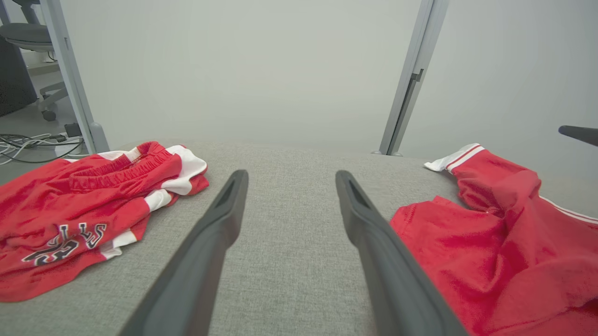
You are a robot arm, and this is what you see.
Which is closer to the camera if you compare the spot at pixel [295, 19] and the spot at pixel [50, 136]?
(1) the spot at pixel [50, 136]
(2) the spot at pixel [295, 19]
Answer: 2
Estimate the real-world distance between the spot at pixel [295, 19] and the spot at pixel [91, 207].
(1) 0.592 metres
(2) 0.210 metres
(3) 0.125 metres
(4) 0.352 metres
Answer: 1
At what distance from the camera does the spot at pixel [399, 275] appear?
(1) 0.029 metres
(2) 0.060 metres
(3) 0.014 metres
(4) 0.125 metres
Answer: 2
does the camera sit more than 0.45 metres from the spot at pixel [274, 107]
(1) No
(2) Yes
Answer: 2
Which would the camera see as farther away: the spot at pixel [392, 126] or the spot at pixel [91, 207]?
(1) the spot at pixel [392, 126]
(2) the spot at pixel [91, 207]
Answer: 1
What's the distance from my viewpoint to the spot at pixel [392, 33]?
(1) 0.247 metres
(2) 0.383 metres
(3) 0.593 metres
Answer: 3
